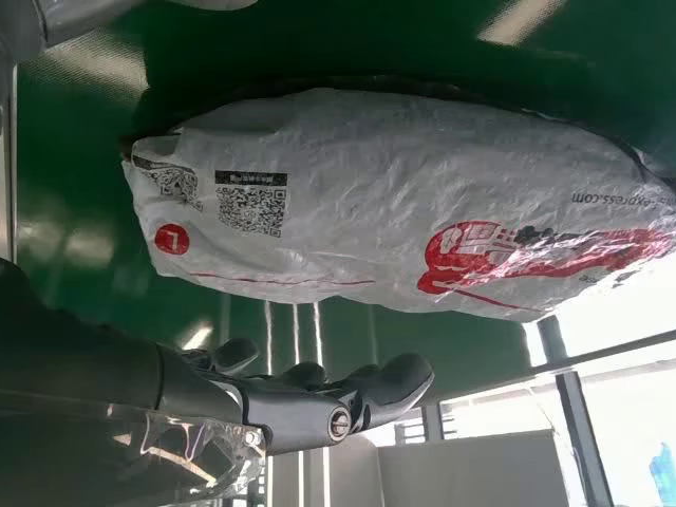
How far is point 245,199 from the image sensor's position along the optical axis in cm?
12.2

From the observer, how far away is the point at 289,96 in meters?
0.124

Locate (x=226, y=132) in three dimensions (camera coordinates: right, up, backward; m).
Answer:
(-0.029, 0.031, -0.116)

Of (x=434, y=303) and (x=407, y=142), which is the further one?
(x=434, y=303)

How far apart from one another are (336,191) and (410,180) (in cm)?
2.0

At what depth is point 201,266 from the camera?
152 millimetres

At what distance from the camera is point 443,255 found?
14.2 cm

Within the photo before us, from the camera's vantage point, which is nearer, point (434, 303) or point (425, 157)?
point (425, 157)

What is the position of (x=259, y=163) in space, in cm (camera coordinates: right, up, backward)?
(-2.0, 2.3, -11.6)

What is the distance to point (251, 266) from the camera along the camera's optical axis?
14.6 centimetres

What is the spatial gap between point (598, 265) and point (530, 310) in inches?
1.14

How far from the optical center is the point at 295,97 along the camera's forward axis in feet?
0.400

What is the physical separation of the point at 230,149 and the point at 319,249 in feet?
0.131

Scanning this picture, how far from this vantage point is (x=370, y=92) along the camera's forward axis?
12.6 cm

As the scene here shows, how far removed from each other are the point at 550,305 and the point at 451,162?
7.9cm

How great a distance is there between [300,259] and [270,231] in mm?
15

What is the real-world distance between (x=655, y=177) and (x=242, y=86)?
12.6cm

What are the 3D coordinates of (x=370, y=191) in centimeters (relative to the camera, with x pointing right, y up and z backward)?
(0.8, 1.6, -12.3)

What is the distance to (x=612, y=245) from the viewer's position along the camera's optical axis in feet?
0.480

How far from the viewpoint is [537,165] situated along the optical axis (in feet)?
0.421
